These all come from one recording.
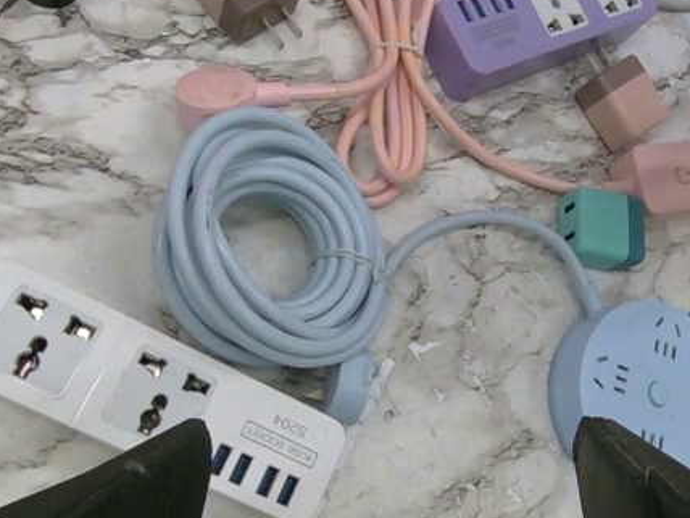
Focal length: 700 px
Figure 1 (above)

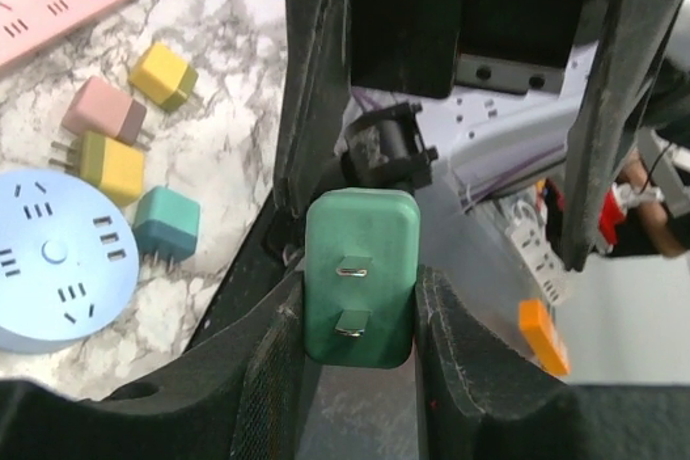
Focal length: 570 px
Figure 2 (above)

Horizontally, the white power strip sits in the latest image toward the right.
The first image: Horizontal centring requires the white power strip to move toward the right.
